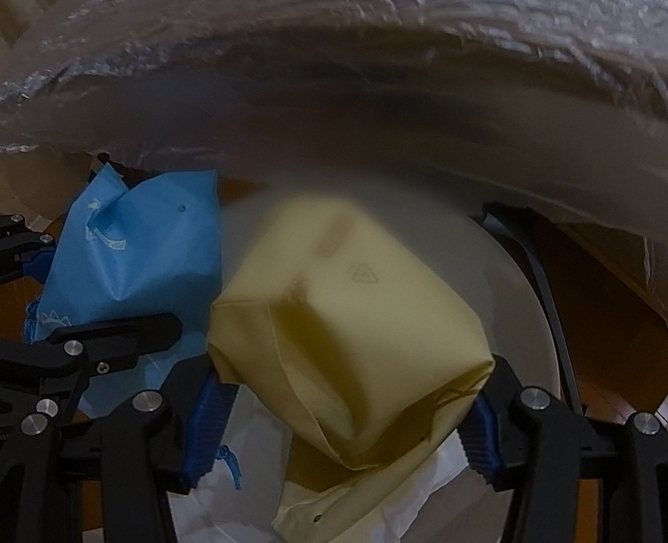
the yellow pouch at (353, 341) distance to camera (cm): 8.4
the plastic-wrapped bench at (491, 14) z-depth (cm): 7.7
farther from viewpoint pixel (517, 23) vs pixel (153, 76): pixel (153, 76)
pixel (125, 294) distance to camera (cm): 13.8
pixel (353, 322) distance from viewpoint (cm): 8.4
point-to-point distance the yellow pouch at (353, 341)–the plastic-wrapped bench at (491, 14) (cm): 8.3
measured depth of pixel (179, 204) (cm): 15.0
